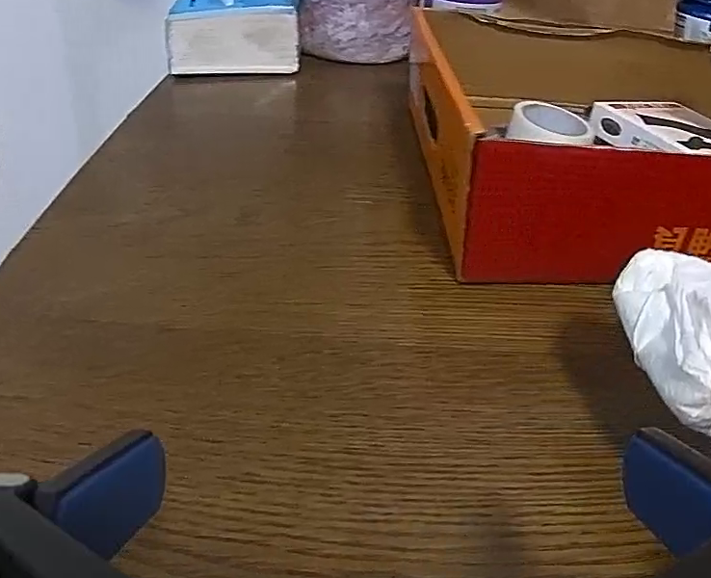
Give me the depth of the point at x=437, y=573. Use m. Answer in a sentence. From where the picture was taken, the point at x=437, y=573 is about 0.198 meters away.
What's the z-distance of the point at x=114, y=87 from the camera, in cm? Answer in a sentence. Relative to the camera, the point at x=114, y=87 sits at a depth of 72.7 centimeters.
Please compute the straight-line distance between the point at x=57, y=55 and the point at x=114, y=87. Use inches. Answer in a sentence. distance from the point at x=57, y=55 to the point at x=114, y=87 is roughly 3.0 inches
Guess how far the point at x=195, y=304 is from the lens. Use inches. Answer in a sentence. In camera coordinates, the point at x=195, y=304 has a depth of 11.9 inches.
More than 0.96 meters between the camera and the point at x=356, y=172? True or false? false
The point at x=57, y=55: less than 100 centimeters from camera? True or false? true
